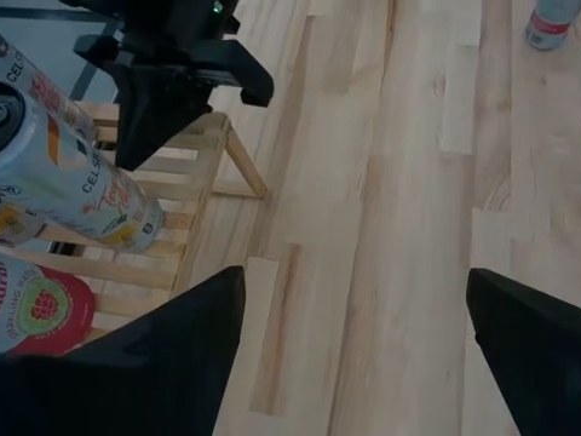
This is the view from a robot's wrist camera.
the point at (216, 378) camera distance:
3 in
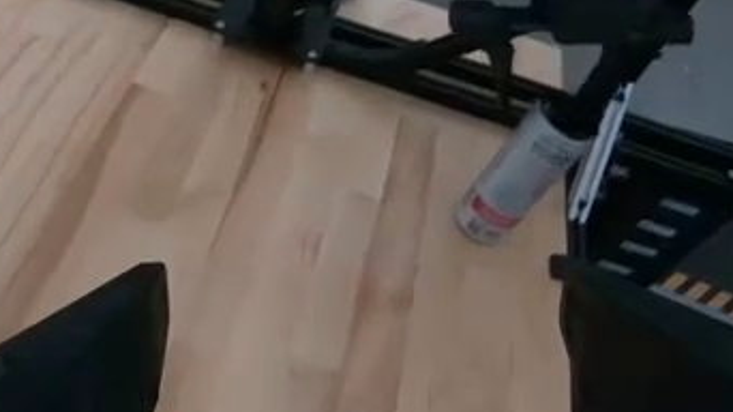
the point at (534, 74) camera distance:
35 in
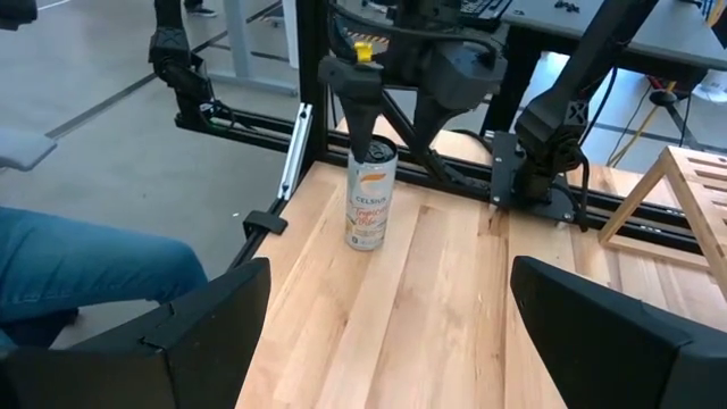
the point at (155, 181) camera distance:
67 in
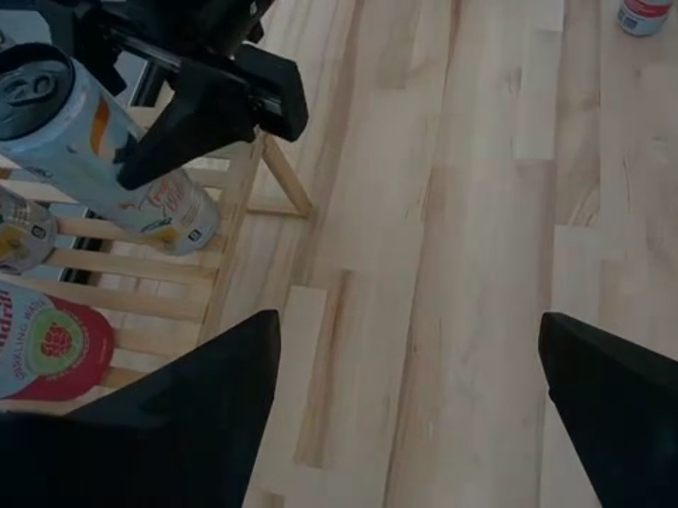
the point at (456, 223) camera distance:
20 in
